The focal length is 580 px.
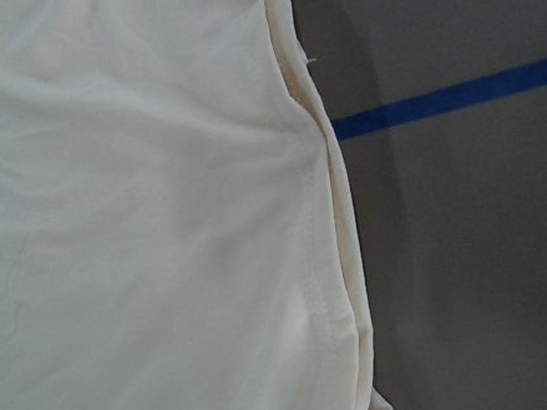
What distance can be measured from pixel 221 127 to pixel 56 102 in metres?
0.112

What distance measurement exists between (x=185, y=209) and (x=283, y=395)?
0.102 m

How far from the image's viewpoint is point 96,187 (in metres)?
0.317

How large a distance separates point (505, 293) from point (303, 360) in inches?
3.63

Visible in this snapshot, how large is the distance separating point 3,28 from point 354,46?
0.213 m

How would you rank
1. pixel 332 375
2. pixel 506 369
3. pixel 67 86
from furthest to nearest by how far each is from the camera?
pixel 67 86 > pixel 332 375 > pixel 506 369

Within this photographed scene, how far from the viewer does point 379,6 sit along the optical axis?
0.251 m

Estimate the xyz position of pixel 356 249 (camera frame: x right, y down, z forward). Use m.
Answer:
(0.036, 0.019, 0.247)

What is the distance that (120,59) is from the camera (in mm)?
312

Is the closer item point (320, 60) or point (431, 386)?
point (431, 386)

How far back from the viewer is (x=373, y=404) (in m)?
0.252

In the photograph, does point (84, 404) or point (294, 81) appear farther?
point (84, 404)

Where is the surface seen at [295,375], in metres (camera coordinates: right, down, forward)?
(0.010, 0.079, 0.263)

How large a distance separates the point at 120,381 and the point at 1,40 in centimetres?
20.9

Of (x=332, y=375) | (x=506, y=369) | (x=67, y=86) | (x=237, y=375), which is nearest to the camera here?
(x=506, y=369)

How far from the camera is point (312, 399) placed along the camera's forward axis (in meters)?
0.258

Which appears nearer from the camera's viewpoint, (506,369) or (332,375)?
(506,369)

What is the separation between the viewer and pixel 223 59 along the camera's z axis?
27.6 centimetres

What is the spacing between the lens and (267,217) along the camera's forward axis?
0.882ft

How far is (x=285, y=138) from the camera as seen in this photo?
260 mm

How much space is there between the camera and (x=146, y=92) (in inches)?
11.83

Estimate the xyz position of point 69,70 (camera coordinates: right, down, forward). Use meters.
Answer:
(-0.115, -0.076, 0.325)

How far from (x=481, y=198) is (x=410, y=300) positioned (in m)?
0.052
